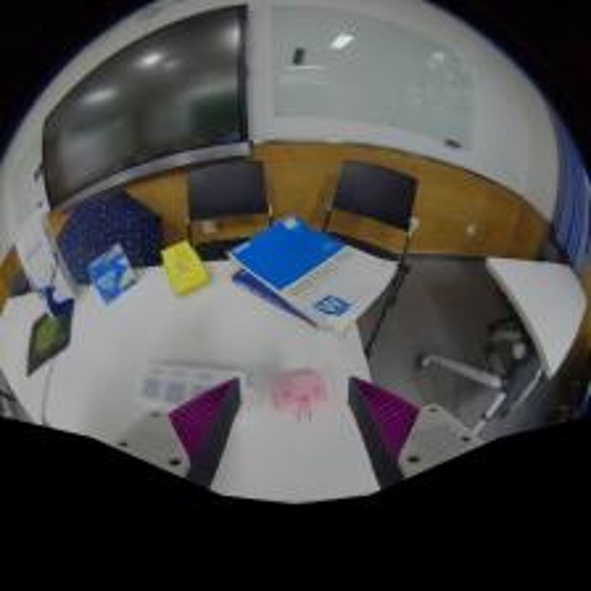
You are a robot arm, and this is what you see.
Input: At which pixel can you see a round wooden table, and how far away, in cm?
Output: I can't see the round wooden table here.
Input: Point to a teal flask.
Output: I can't find the teal flask in this picture.
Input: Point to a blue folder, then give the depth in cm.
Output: [291, 259], 49cm
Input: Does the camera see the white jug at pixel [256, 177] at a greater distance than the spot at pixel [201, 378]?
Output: I'd need a view that shows the white jug, and this one doesn't.
